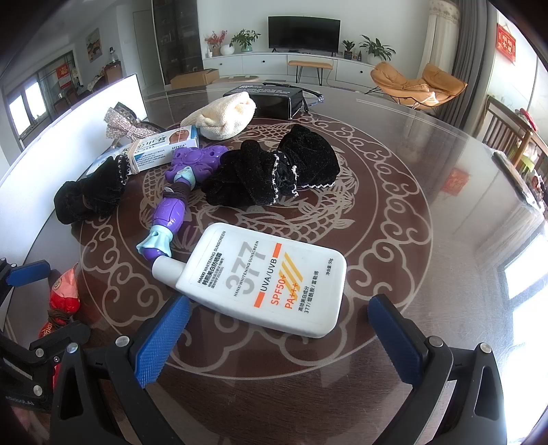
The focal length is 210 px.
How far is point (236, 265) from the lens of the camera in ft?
0.359

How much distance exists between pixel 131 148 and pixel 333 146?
223 millimetres

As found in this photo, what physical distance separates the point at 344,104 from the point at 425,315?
0.347m

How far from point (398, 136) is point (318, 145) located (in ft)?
0.607

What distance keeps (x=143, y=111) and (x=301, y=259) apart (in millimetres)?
395

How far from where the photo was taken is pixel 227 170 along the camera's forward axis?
0.444 feet

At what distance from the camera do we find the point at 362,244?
5.37 inches

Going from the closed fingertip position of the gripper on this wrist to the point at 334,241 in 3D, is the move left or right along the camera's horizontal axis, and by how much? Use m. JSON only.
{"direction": "right", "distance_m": 0.037}

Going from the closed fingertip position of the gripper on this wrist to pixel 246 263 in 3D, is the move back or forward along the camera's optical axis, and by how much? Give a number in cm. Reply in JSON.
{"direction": "back", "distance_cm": 1.9}

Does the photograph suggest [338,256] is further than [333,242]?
No

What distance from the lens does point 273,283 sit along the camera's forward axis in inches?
4.08

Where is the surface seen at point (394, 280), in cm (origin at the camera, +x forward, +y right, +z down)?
(12.0, 7.6, 3.0)

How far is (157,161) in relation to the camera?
187 mm

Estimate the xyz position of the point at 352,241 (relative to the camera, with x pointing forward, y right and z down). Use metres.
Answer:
(0.138, 0.052, 0.004)

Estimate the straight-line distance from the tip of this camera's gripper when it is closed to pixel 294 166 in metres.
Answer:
0.085

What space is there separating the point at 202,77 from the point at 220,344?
111.57 inches

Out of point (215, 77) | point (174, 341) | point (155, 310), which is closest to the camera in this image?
point (174, 341)

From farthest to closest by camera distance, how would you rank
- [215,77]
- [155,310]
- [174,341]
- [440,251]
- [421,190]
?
[215,77] > [421,190] > [440,251] > [155,310] > [174,341]

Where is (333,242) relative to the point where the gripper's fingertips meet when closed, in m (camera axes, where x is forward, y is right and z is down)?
(0.008, 0.036, -0.032)

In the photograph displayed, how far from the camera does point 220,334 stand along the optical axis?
0.102m

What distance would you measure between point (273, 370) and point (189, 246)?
3.73 inches

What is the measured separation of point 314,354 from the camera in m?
0.096

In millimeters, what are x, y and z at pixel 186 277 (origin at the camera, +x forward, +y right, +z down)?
(104, -49, 23)

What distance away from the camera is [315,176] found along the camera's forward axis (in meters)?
0.155

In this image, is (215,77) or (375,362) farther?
(215,77)

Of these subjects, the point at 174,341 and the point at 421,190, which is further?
the point at 421,190

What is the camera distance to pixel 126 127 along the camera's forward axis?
17.4cm
